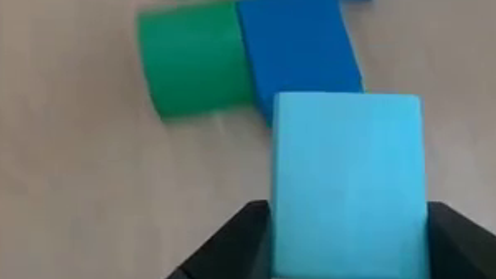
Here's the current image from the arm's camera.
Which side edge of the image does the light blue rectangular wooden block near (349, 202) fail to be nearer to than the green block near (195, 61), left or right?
Left

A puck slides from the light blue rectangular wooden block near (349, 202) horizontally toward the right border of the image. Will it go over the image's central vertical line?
No

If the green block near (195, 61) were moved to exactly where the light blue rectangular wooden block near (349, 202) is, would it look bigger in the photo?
Yes

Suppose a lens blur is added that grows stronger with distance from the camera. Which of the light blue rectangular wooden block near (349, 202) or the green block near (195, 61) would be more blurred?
The green block

